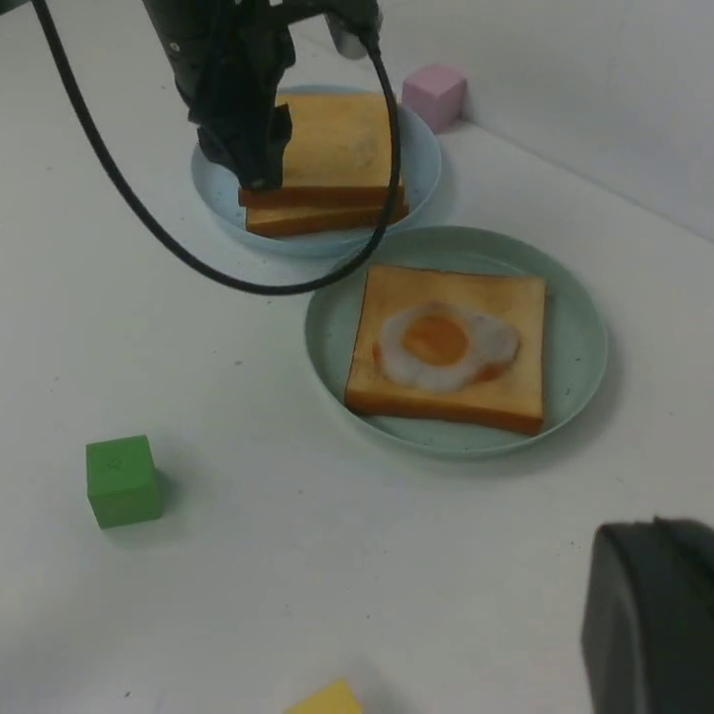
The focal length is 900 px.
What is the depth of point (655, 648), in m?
0.09
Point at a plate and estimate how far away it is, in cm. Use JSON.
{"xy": [457, 249], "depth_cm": 62.3}
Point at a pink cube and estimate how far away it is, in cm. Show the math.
Pixel: (435, 85)
Edges: (413, 73), (460, 113)
Size in pixels = sqrt((460 - 413)^2 + (113 - 73)^2) = 62 px
True size: about 4.9 cm
Depth = focal length * true size / size in pixels = 900 * 4.9 / 62 = 71.1 cm
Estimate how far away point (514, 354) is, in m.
0.55
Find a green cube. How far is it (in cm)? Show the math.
Pixel: (122, 487)
Edges: (114, 440), (129, 523)
Size in pixels = sqrt((129 - 114)^2 + (523 - 440)^2) = 84 px
True size: about 4.7 cm
Depth = focal length * true size / size in pixels = 900 * 4.7 / 84 = 50.4 cm
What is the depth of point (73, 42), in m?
0.82
